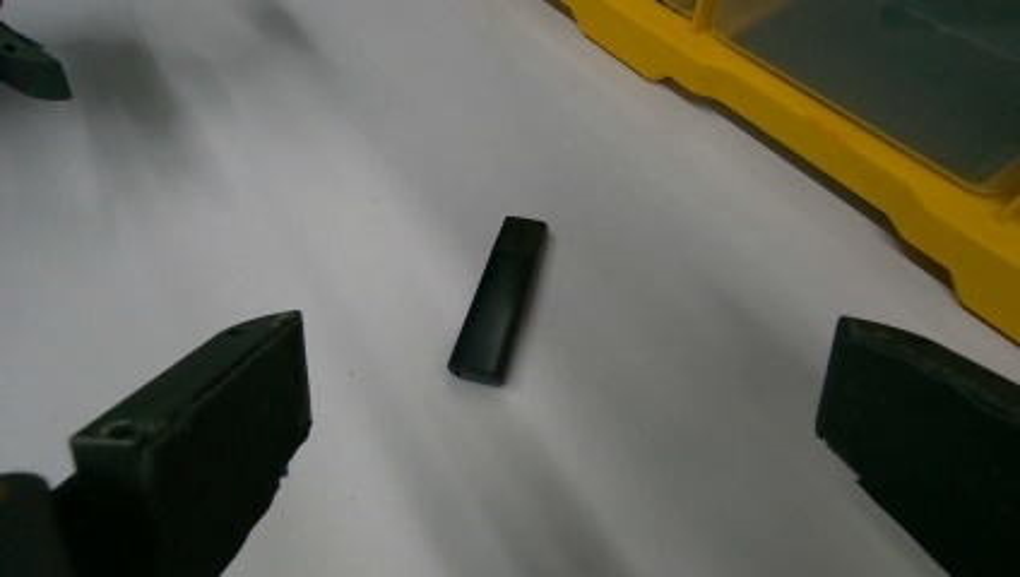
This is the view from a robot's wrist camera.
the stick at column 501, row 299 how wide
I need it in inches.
0.7 inches

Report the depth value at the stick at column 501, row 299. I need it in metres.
0.170 metres

